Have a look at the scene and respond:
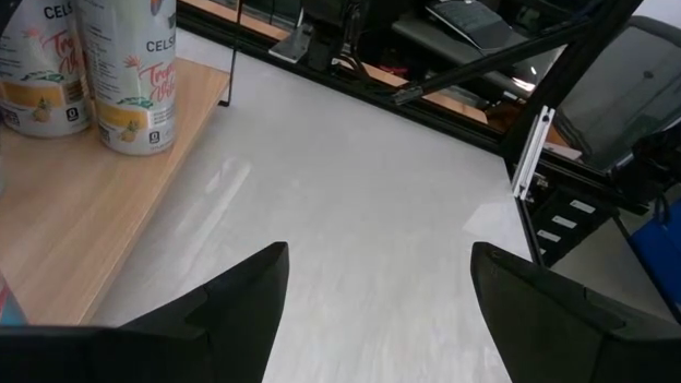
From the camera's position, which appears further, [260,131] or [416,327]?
[260,131]

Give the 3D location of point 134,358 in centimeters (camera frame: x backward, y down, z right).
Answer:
(-4.1, 1.9, -2.4)

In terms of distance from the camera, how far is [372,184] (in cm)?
43.8

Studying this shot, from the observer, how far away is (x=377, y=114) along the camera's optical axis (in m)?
0.576

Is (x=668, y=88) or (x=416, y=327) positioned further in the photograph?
(x=668, y=88)

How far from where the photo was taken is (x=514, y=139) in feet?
1.916

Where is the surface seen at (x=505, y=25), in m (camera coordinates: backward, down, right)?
(-1.054, -0.500, 0.499)

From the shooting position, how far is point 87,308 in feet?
0.653

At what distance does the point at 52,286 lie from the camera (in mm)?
201

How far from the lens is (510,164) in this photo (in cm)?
59.5

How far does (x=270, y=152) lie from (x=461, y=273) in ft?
0.840

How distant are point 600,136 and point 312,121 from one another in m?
3.094

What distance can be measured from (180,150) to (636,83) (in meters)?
3.220

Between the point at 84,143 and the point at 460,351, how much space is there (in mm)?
358

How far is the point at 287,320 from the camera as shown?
0.278 m

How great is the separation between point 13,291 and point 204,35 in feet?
1.637

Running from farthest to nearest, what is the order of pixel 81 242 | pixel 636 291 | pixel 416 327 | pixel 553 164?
1. pixel 636 291
2. pixel 553 164
3. pixel 416 327
4. pixel 81 242

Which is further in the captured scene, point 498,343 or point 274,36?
point 274,36

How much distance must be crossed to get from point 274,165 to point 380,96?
0.267m

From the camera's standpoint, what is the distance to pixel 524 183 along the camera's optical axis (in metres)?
0.530

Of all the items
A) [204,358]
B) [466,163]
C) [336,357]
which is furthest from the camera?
[466,163]

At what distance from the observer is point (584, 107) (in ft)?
8.790

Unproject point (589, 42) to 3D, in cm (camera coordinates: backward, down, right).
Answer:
(-47.9, -20.6, 34.4)
